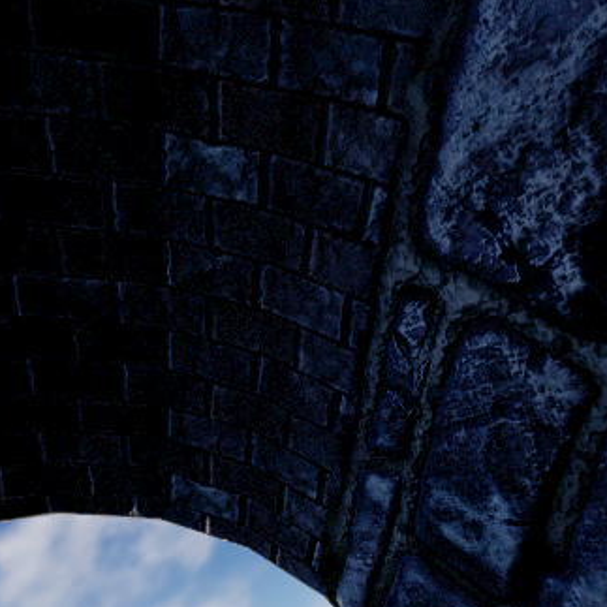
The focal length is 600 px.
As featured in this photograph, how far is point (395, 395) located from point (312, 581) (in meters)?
1.03

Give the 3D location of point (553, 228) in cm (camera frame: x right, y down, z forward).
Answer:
(55, -16, 131)

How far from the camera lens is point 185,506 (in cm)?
253

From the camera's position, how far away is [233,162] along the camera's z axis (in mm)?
1832

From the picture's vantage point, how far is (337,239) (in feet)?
5.73

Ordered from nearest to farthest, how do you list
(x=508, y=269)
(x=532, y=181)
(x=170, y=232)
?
(x=532, y=181) → (x=508, y=269) → (x=170, y=232)

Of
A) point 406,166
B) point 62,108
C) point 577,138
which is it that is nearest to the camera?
point 577,138

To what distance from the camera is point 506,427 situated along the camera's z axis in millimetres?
1511

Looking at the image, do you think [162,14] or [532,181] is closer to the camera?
[532,181]

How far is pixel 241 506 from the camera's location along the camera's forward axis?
2420 mm

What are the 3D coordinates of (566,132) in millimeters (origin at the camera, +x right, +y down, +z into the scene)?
(546, -348, 1246)

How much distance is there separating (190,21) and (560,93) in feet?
3.28

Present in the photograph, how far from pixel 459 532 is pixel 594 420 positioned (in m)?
0.60

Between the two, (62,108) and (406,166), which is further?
(62,108)

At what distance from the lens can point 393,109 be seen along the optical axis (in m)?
1.53

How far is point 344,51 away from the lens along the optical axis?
1564 mm

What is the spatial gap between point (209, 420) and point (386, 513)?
767mm

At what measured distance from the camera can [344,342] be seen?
184 cm

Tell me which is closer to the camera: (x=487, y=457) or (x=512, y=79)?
(x=512, y=79)

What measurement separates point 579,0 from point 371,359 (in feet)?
3.34

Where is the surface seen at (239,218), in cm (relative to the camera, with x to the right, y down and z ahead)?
(-19, -25, 190)

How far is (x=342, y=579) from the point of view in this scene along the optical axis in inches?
85.4

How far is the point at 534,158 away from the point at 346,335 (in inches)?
30.0
